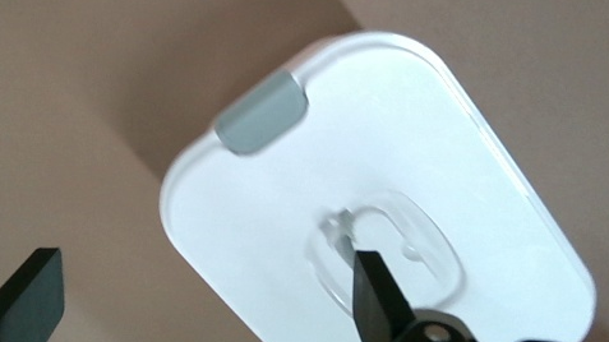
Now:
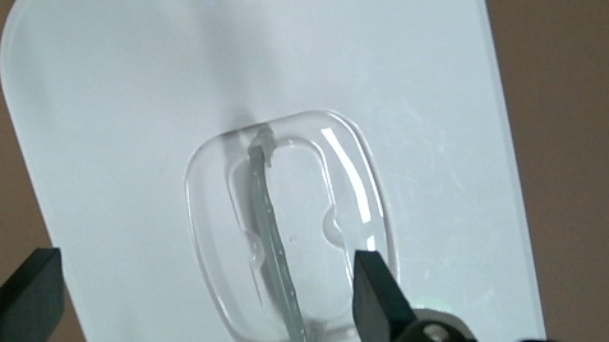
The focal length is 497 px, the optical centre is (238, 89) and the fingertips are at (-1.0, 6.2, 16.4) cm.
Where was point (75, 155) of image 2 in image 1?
[234, 268]
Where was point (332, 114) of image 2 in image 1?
[384, 189]
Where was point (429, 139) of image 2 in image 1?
[452, 181]
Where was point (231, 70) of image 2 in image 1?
[309, 189]
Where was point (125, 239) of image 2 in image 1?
[282, 301]
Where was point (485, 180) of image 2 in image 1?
[500, 190]
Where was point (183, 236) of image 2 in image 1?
[314, 286]
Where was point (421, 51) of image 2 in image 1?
[427, 133]
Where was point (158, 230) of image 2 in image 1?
[300, 289]
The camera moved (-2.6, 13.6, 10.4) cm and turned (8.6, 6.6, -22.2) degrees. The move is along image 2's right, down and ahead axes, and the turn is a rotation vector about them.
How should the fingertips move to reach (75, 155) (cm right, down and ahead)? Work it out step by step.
In image 1: (234, 268)
Lens distortion: small
Corrected for the turn = (234, 268) rotated by (-8.6, -6.6, 22.2) degrees = (87, 332)
Shift in y = 332 - 155 = 177 px
Pixels from centre = 332 - 89 = 243 px
Depth = (focal length * move down - pixels from centre * move ahead) / shift = (497 * 13.6 - 243 * 10.4) / 177 = (6759.2 - 2527.2) / 177 = 4232 / 177 = 23.9 cm
Right of the camera = (x - centre x) * depth / focal length = (75 - 238) * 23.9 / 497 = -7.8 cm
Down from the camera = (y - centre y) * depth / focal length = (155 - 89) * 23.9 / 497 = 3.2 cm
From the fingertips = (right, down, depth) - fingertips = (-7.8, 3.2, 23.9) - (-1.0, 6.2, 16.4) = (-6.8, -3.0, 7.5) cm
Between the fingers? no
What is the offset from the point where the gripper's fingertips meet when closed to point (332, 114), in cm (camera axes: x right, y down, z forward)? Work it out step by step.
In image 1: (384, 189)
Lens distortion: small
Corrected for the turn = (384, 189) rotated by (-8.6, -6.6, 22.2) degrees = (267, 304)
Shift in y = 304 - 114 = 190 px
Pixels from centre = 304 - 89 = 215 px
Depth = (focal length * move down - pixels from centre * move ahead) / shift = (497 * 13.6 - 215 * 10.4) / 190 = (6759.2 - 2236) / 190 = 4523.2 / 190 = 23.8 cm
Right of the camera = (x - centre x) * depth / focal length = (332 - 238) * 23.8 / 497 = 4.5 cm
Down from the camera = (y - centre y) * depth / focal length = (114 - 89) * 23.8 / 497 = 1.2 cm
From the fingertips = (right, down, depth) - fingertips = (4.5, 1.2, 23.8) - (-1.0, 6.2, 16.4) = (5.5, -5.0, 7.4) cm
Between the fingers? no
